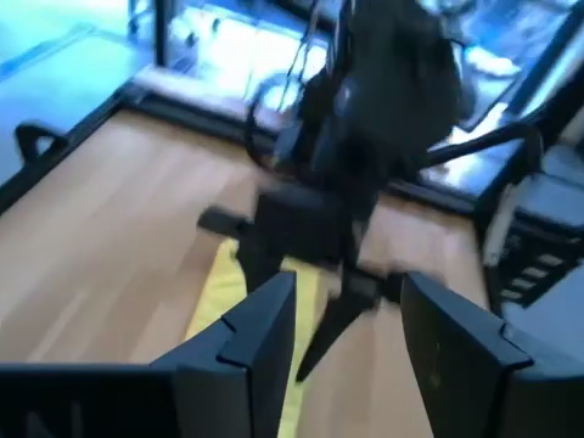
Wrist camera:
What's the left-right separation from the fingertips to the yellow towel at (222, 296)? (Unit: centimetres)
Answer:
Roughly 13.7 cm to the left.
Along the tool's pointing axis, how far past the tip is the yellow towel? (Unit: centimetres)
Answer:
Something like 36.3 cm.
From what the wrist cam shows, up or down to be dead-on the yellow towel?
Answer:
Down, in the image.
